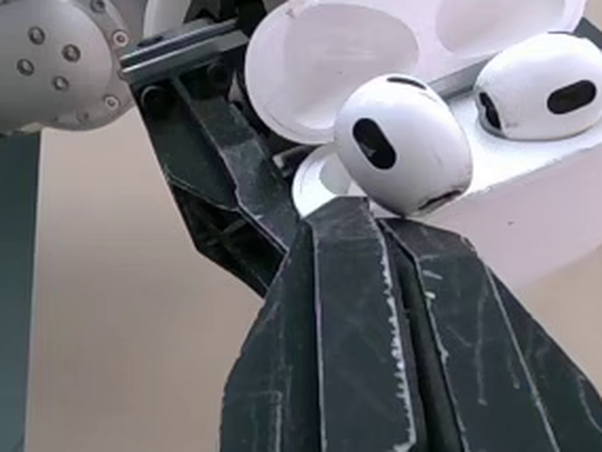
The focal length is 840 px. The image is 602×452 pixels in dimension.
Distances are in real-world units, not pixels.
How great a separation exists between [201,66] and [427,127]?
0.068 m

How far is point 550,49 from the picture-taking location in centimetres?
11.2

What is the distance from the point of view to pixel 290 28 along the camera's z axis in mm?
115

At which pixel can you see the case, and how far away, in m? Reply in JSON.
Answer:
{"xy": [516, 218], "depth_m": 0.116}

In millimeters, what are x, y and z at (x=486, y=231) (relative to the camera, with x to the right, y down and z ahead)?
(26, 1, 115)

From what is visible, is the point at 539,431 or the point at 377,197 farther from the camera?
the point at 377,197

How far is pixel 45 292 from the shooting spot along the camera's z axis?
0.345m

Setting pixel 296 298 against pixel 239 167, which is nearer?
pixel 296 298

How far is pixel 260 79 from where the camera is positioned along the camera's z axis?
0.383 feet

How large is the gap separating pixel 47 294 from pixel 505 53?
270mm

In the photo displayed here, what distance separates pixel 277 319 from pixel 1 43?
213 mm

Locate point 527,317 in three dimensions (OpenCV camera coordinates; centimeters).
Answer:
(1.9, 0.8, 7.2)

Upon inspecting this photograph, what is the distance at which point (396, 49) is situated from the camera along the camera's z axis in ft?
0.391

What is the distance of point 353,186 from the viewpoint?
4.61 inches

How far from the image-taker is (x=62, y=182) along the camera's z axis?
0.398 meters

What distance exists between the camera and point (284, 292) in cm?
7.6

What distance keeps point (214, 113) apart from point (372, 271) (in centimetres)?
8.1

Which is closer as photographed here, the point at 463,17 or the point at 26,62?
the point at 463,17
